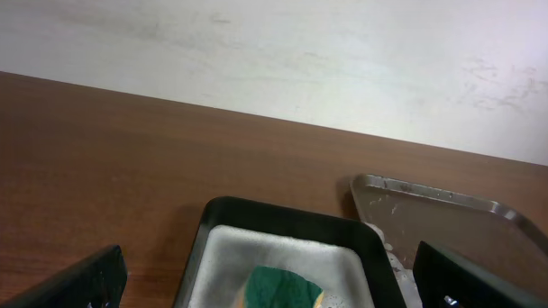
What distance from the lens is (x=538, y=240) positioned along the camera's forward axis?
1.434 ft

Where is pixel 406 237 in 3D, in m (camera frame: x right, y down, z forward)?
(0.176, 0.110, 0.385)

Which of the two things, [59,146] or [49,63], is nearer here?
[59,146]

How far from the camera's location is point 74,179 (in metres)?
0.343

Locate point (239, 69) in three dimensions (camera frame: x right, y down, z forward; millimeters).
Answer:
(-69, -168, 584)

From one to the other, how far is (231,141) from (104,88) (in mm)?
299

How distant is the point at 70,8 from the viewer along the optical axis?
512mm

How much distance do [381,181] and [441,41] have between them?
32.8 cm

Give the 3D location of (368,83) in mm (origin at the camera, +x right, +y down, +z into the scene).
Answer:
(197, -148, 614)

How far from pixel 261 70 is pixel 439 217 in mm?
408

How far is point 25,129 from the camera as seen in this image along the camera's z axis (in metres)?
0.407

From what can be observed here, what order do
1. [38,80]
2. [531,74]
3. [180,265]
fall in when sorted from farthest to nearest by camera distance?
1. [531,74]
2. [38,80]
3. [180,265]

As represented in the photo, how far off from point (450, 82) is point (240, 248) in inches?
22.80

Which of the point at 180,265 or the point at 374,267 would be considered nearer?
the point at 180,265

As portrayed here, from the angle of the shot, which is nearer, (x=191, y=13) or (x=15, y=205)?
(x=15, y=205)

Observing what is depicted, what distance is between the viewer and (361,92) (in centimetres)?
62.4

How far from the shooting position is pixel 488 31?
57.7 cm

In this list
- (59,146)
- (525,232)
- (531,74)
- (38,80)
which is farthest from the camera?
(531,74)

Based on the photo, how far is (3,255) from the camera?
0.809 feet

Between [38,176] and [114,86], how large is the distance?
0.985ft

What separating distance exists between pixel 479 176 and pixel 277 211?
0.514 m

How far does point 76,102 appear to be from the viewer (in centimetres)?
50.6

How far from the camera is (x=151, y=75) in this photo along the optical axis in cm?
57.8
